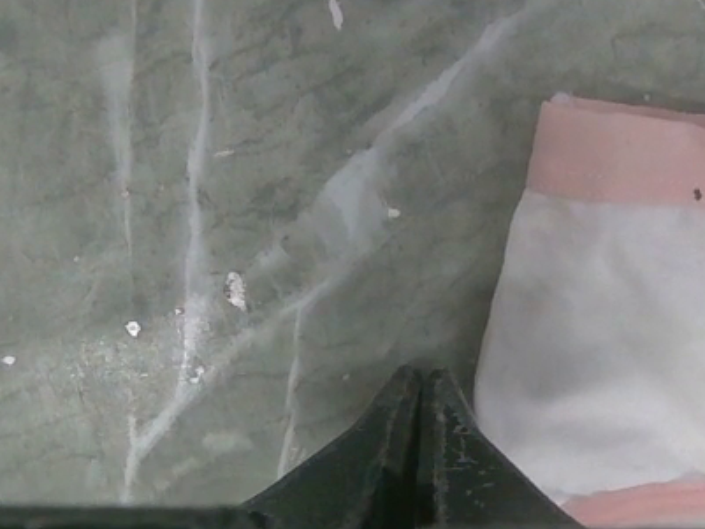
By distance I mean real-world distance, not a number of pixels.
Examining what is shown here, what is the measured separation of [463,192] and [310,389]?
0.161 feet

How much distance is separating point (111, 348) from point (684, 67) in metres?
0.117

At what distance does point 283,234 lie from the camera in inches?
5.52

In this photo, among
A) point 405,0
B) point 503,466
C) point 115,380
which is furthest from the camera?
point 115,380

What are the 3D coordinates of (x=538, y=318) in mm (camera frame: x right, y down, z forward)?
(37, 11, 145)

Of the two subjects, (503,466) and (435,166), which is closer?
(503,466)

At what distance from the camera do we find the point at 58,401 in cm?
15.0

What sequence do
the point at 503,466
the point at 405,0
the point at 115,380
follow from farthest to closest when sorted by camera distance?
the point at 115,380
the point at 405,0
the point at 503,466

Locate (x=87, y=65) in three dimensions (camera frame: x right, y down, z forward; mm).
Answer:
(-42, -32, 129)

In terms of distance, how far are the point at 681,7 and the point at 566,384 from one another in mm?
74

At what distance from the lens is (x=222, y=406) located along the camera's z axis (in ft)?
0.498

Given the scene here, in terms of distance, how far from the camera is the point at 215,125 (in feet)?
0.436

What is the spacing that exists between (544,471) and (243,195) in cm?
8.4

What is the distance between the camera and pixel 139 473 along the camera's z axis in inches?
6.16

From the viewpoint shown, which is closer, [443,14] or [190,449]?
[443,14]

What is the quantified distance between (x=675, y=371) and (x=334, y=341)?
0.230 ft

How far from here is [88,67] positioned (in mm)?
129

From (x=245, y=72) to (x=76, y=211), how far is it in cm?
3.8

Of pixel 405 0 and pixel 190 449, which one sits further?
pixel 190 449

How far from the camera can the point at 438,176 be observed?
5.40 inches

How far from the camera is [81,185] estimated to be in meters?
0.136

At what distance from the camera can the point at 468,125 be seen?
0.134m

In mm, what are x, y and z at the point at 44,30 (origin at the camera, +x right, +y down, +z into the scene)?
(-48, -37, 127)
